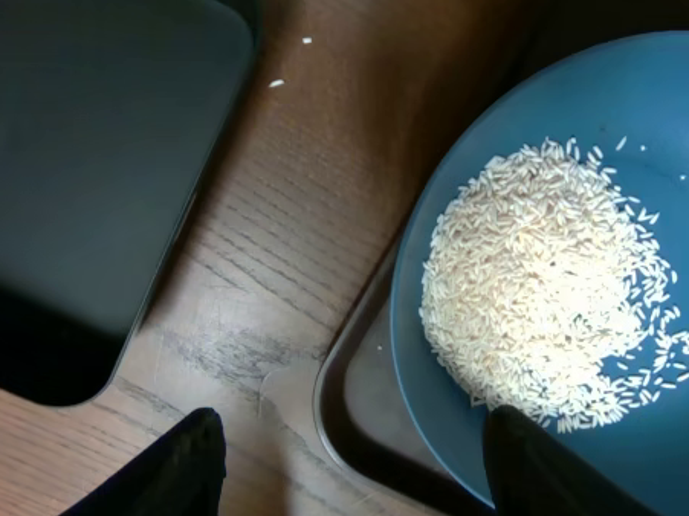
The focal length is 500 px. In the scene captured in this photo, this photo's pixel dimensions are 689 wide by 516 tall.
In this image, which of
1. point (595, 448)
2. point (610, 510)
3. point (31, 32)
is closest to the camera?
point (610, 510)

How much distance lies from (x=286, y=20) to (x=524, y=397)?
0.204m

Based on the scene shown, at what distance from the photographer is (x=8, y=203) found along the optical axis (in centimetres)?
22.4

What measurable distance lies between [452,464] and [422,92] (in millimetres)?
158

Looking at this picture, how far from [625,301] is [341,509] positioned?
0.579 feet

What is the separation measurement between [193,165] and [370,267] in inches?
3.62

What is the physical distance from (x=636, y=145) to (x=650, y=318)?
0.082 m

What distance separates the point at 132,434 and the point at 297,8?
0.217m

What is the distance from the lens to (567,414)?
241 millimetres

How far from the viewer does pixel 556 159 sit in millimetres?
215

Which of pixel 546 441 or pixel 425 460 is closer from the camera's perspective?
pixel 546 441

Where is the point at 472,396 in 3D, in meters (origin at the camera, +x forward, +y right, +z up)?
(0.234, 0.061, -0.066)

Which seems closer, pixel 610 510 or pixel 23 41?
pixel 610 510

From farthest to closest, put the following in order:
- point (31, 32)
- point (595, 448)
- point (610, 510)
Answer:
point (595, 448) → point (31, 32) → point (610, 510)

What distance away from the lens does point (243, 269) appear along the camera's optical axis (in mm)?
232

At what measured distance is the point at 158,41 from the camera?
8.28 inches

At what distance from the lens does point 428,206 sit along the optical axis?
7.44 inches

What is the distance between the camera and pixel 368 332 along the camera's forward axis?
23.7cm

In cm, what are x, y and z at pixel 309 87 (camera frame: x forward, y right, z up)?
(21.6, -1.5, 7.4)

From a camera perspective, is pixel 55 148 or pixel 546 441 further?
pixel 55 148

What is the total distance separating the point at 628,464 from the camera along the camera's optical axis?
0.231m

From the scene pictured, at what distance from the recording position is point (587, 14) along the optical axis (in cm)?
20.9

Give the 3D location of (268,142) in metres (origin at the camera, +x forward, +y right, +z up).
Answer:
(0.220, -0.034, 0.051)
